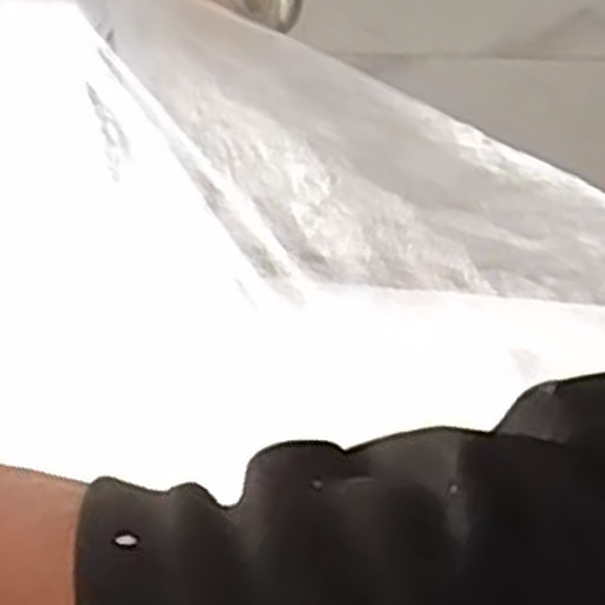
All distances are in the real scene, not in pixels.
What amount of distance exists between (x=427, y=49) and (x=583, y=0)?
174 millimetres

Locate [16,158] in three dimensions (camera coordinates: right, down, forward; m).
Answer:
(-0.138, -0.070, 0.520)

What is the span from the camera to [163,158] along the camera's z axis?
545 mm

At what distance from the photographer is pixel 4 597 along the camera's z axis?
0.14 metres

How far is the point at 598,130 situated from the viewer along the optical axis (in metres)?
1.24

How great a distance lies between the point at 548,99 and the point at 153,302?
2.671 feet

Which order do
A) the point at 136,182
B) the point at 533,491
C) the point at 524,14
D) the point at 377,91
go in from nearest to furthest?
1. the point at 533,491
2. the point at 136,182
3. the point at 377,91
4. the point at 524,14

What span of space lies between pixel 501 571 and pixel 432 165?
0.48 m

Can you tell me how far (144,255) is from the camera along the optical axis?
0.54m

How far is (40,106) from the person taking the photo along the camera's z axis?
52.3cm

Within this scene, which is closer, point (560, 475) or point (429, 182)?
point (560, 475)

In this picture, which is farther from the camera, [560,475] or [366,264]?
[366,264]

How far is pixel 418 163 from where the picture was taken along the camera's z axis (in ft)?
1.99

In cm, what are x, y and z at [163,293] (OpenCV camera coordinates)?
(-6.9, -0.4, 54.4)

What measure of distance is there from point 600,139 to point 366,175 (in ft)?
2.35

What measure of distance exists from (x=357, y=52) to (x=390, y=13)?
0.07 meters

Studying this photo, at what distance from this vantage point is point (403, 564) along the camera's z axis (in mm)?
146

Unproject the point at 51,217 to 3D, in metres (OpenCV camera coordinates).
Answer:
(-0.123, -0.041, 0.528)

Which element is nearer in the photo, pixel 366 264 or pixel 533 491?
pixel 533 491

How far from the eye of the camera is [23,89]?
52.0cm

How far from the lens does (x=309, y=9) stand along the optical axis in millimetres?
1235

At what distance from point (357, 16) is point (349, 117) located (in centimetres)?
67.2

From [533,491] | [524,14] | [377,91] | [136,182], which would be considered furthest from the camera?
[524,14]
